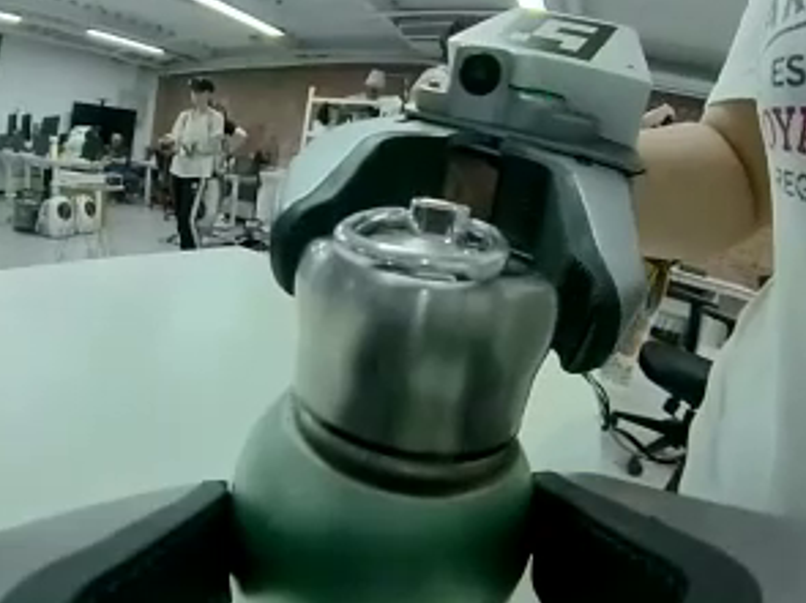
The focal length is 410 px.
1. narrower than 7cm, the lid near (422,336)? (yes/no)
Yes
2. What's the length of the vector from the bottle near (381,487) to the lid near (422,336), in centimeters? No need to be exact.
About 3cm
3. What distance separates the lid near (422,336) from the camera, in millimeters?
About 72mm
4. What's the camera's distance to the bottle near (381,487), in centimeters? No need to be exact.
About 8cm
